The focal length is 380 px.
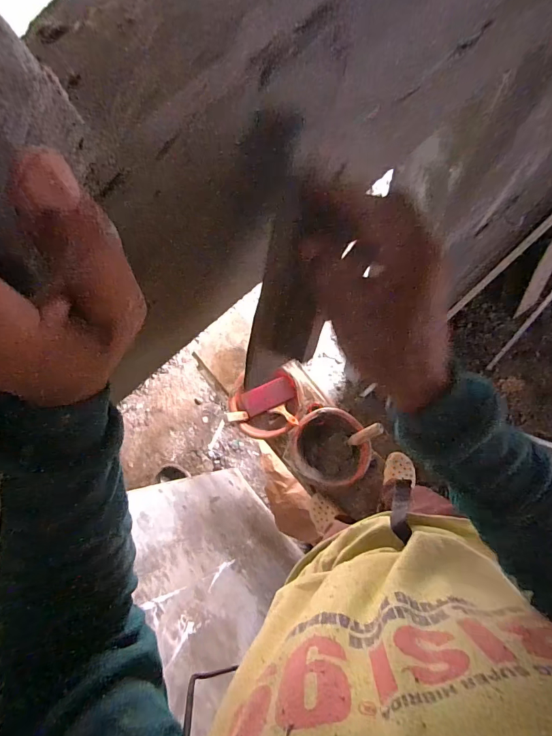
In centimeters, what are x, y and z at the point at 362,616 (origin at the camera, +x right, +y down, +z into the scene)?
(7.1, 20.7, 29.8)

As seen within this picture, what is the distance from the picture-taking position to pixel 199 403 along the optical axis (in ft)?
7.518

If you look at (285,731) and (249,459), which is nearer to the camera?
(285,731)

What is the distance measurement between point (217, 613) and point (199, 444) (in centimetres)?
134.3

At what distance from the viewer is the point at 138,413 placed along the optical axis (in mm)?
2286

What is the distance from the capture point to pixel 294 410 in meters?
1.216

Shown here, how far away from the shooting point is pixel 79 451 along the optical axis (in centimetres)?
28.5

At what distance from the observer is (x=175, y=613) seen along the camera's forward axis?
82.4 cm

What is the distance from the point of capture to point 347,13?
0.800ft

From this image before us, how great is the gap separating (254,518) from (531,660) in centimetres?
165.9

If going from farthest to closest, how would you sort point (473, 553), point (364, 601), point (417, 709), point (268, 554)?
point (268, 554) → point (473, 553) → point (364, 601) → point (417, 709)

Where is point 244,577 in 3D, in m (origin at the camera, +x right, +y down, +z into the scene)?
(-0.109, 0.713, 1.228)

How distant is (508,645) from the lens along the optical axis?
0.217 m

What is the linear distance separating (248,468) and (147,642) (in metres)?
1.926

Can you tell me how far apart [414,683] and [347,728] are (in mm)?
46

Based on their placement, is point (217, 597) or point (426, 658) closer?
point (426, 658)

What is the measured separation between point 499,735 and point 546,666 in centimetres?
5.4

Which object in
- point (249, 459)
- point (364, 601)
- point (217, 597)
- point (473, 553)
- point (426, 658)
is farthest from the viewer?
point (249, 459)

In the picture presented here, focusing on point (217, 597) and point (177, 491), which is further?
point (177, 491)

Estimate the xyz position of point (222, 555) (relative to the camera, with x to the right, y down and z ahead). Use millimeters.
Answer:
(-184, 640, 1232)

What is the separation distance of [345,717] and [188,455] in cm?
213.4

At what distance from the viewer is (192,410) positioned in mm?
2300

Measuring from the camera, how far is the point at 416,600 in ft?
0.939
